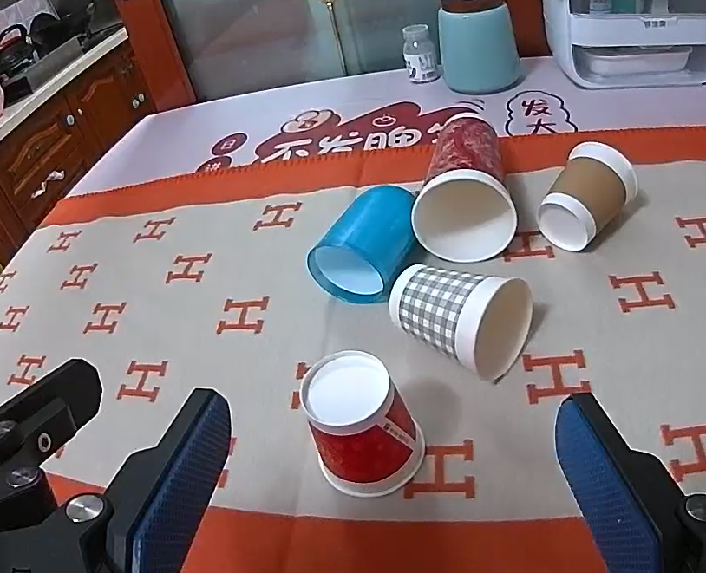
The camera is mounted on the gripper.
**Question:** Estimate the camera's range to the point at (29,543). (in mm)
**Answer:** ~77 mm

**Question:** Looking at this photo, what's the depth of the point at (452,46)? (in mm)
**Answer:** ~708 mm

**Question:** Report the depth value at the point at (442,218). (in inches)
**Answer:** ~19 in

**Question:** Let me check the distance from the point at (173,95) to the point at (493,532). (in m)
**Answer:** ~1.01 m

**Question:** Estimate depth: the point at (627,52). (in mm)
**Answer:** ~633 mm

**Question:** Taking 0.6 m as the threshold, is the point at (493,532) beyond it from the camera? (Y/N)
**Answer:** N

